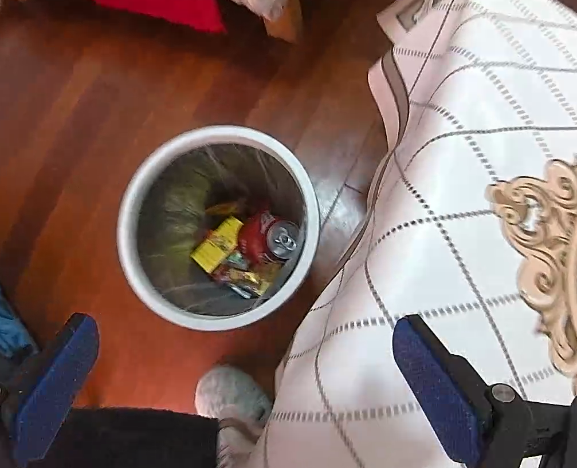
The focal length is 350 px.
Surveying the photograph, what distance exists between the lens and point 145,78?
0.776 m

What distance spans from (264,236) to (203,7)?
507mm

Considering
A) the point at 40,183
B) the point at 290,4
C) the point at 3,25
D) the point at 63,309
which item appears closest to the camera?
the point at 290,4

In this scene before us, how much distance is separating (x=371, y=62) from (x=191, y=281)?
1.964 ft

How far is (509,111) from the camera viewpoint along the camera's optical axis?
0.213m

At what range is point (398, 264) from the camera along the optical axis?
8.14 inches

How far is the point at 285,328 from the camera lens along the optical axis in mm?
630

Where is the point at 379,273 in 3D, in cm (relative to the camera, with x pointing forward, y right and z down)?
(21.2, 5.6, 2.4)

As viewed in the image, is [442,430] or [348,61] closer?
[442,430]

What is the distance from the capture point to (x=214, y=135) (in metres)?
0.424

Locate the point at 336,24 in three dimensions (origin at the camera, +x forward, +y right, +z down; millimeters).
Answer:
(743, 129, -501)

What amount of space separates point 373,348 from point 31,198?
930 mm

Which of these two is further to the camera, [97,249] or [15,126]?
[15,126]

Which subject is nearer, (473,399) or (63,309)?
(473,399)

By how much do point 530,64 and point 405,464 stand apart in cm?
30.9

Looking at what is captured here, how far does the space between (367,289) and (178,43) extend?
84.4 cm

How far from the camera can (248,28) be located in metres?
0.768

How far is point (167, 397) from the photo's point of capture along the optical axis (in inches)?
24.64

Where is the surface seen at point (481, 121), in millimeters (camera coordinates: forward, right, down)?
(215, 138, -76)

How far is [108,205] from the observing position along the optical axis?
2.360ft

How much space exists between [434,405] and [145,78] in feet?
2.988

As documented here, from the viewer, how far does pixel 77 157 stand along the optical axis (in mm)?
758

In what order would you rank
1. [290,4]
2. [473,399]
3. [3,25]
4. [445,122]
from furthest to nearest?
[3,25]
[290,4]
[445,122]
[473,399]
